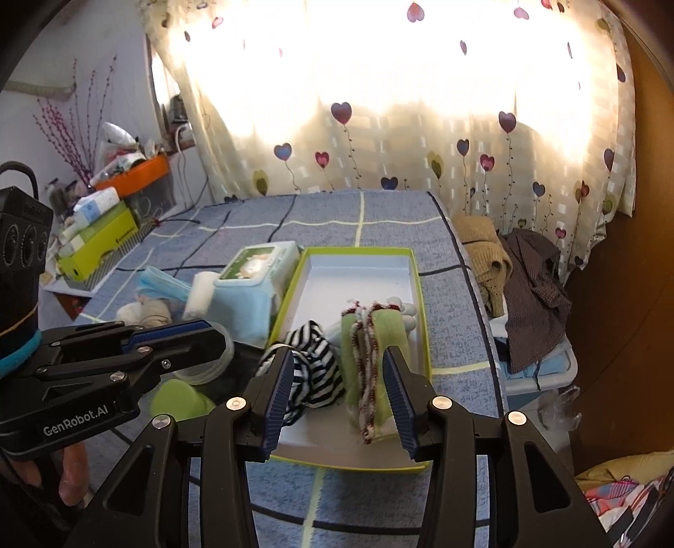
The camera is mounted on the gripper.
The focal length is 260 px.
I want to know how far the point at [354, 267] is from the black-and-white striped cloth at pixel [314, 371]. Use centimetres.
19 centimetres.
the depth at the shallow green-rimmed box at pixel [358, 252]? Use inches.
14 inches.
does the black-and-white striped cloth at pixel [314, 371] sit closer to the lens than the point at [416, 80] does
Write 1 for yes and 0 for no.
1
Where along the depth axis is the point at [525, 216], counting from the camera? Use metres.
0.66 metres.
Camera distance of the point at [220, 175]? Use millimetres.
635 millimetres.
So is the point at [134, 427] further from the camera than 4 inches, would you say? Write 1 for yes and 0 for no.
1
